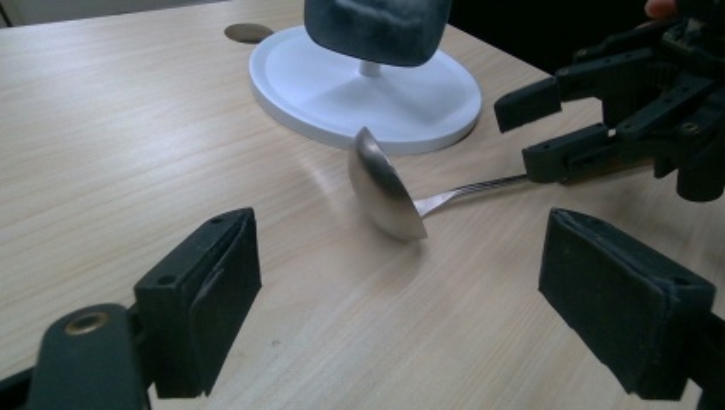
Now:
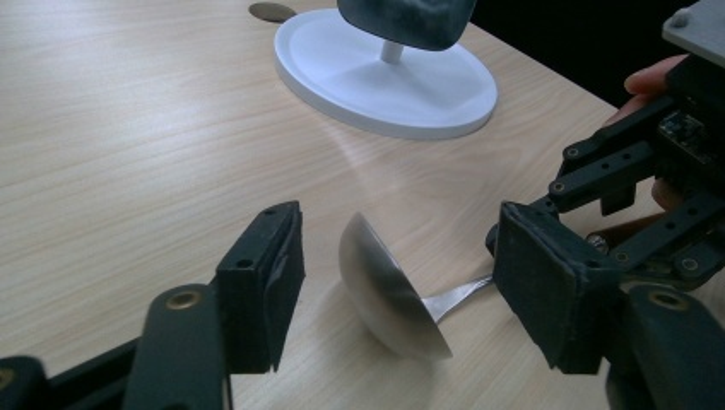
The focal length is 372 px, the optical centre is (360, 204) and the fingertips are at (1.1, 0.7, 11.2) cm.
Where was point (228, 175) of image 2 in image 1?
[203, 209]
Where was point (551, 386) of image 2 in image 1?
out of view
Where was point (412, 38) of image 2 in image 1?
[387, 55]
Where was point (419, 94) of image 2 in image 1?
[401, 108]
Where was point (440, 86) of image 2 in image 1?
[422, 97]
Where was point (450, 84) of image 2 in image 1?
[433, 94]
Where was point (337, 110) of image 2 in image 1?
[315, 131]
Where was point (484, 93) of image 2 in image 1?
[469, 100]
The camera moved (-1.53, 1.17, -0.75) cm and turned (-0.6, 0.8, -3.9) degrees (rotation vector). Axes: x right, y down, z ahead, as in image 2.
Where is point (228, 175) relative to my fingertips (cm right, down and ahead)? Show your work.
Same point in image 1: (203, 209)
Lens distortion: small
Without the rotation = (203, 209) rotated by (0.6, -0.8, 3.9) degrees = (197, 194)
Shift in x = 197 - 228 = -31 px
Pixels from centre = 197 - 360 = -163 px
Depth = (focal length × move right - pixels from centre × move ahead) / shift = (372 × (-1.53) - (-163) × (-0.75)) / (-31) = (-569.16 - 122.25) / (-31) = -691.41 / (-31) = 22.3 cm
Right of the camera = (x - centre x) × depth / focal length = (228 - 360) × 22.3 / 372 = -7.9 cm
Down from the camera = (y - centre y) × depth / focal length = (175 - 204) × 22.3 / 372 = -1.7 cm
From the fingertips = (right, down, depth) - fingertips = (-7.9, -1.7, 22.3) - (1.1, 0.7, 11.2) = (-9.0, -2.4, 11.1) cm
Between the fingers? no
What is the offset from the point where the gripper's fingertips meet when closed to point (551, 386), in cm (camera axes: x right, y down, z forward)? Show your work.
Same point in image 1: out of view, so can't triangulate
Depth by eye ≈ 17.3 cm
Right of the camera ≈ 9.0 cm
Down from the camera ≈ 8.6 cm
From the fingertips = (right, down, depth) - fingertips = (9.0, 8.6, 17.3) - (1.1, 0.7, 11.2) = (7.9, 7.9, 6.1) cm
Between the fingers? no
